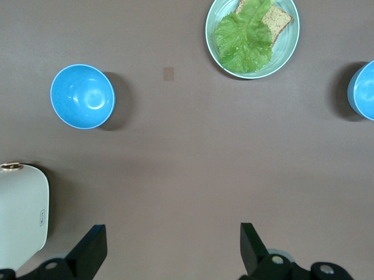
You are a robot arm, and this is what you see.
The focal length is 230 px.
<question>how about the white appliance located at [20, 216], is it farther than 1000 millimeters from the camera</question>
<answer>No.</answer>
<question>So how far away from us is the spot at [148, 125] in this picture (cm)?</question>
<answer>53.3 centimeters.</answer>
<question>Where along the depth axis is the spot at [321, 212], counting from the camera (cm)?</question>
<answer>56.7 centimeters.</answer>
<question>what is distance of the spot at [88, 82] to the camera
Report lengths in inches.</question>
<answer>20.1 inches.</answer>
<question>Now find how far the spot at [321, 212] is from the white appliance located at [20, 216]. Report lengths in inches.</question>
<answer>27.2 inches.</answer>
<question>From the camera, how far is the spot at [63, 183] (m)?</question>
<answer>0.563 meters.</answer>
